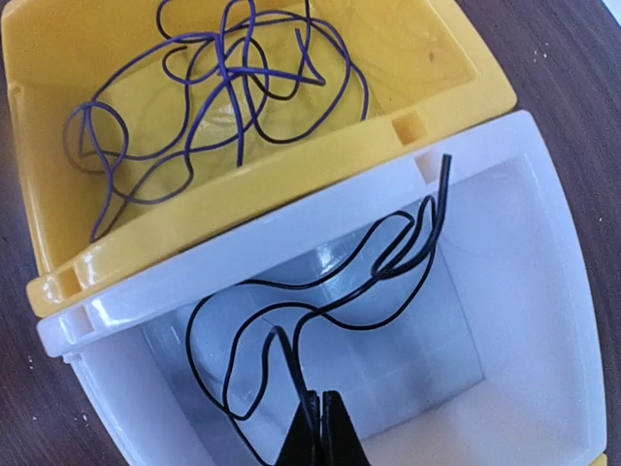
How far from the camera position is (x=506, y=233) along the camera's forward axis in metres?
0.086

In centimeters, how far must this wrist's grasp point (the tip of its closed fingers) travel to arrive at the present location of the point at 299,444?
2.9

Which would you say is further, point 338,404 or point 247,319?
point 247,319

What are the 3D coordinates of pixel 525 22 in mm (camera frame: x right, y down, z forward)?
(139, -138, 156)

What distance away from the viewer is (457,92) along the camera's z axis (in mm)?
70

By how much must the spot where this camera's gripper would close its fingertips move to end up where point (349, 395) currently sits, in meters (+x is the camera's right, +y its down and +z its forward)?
(0.014, 0.022, 0.048)

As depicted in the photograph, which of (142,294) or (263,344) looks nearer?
(142,294)

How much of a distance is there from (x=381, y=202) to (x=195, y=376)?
0.123 metres

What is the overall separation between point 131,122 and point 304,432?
0.507ft

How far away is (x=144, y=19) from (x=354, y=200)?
0.417ft

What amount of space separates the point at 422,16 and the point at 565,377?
0.116 metres

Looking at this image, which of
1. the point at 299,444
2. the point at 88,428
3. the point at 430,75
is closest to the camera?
the point at 299,444

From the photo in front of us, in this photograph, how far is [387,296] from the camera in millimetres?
142

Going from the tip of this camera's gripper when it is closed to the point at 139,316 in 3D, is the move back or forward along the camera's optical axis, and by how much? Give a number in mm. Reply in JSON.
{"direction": "back", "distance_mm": 27}

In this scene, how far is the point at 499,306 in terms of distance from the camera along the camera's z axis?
4.16 inches

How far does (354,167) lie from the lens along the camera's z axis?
0.224 feet

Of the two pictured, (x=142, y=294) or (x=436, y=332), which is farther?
(x=436, y=332)

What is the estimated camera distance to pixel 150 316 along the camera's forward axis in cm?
6.6

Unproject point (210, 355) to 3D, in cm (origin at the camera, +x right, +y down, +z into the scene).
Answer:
(-4.8, 5.7, 13.8)

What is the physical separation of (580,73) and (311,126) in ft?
0.639

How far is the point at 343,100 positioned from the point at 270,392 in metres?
0.139

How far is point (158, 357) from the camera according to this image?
0.137 meters

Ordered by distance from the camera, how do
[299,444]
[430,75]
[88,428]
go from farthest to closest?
[88,428] > [430,75] > [299,444]

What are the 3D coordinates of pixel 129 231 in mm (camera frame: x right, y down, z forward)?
(-42, 0, 66)

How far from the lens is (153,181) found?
0.462ft

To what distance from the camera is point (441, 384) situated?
14.1cm

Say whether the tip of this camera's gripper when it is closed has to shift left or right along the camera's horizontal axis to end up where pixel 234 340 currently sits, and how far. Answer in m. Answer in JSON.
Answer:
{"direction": "left", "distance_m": 0.038}
